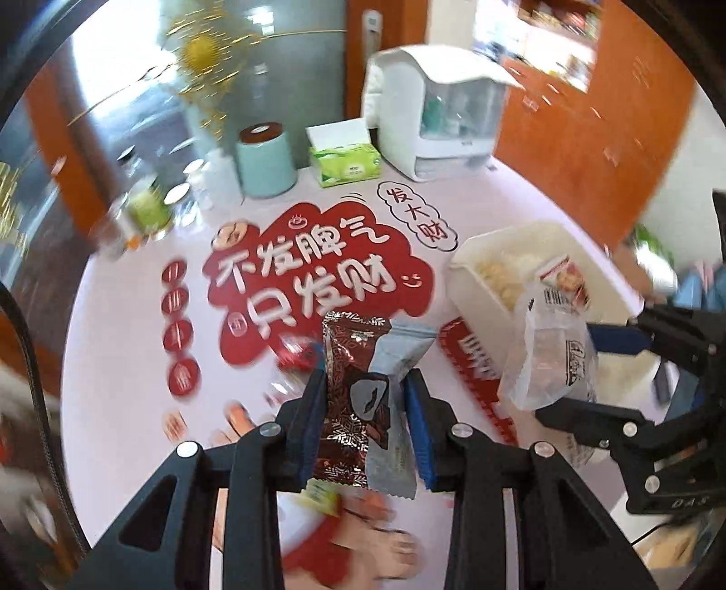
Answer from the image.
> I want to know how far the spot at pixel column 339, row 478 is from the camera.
approximately 10.0 centimetres
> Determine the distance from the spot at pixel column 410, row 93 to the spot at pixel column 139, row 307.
approximately 59.7 centimetres
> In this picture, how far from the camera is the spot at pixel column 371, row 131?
approximately 53.7 centimetres
